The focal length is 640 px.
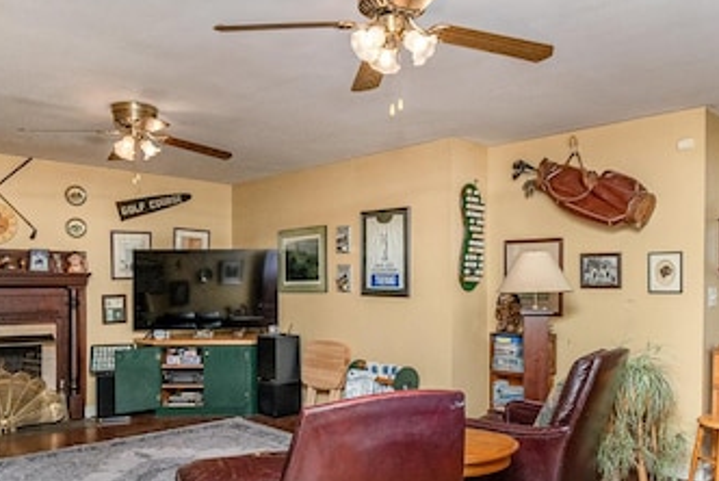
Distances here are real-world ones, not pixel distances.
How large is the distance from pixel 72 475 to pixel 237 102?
2684 mm

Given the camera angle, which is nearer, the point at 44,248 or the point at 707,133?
the point at 707,133

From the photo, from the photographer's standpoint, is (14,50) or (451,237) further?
(451,237)

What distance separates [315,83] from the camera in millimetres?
3891

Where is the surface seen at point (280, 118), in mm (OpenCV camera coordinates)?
(-553, -847, 4670)

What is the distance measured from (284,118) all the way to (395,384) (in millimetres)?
2268

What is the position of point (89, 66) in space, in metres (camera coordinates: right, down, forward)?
(-1.45, -0.92, 3.62)

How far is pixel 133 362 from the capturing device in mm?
6136

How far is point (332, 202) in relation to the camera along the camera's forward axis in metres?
6.25

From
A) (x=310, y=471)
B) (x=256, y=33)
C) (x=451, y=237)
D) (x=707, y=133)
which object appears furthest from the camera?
(x=451, y=237)

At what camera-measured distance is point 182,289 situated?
6.49 metres

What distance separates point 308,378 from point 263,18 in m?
4.06

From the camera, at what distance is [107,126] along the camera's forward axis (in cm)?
493

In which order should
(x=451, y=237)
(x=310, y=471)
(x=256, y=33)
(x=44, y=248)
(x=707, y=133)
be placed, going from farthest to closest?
1. (x=44, y=248)
2. (x=451, y=237)
3. (x=707, y=133)
4. (x=256, y=33)
5. (x=310, y=471)

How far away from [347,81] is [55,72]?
1622 mm

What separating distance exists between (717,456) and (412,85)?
2.86 meters

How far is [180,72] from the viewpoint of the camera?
3.72 m

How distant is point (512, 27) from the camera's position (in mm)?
2963

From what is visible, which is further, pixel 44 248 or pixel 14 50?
pixel 44 248

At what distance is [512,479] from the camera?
3.21m

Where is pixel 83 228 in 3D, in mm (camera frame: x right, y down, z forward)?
(-2711, -89, 6444)

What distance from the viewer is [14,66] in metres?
3.63

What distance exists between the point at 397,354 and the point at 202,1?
345cm
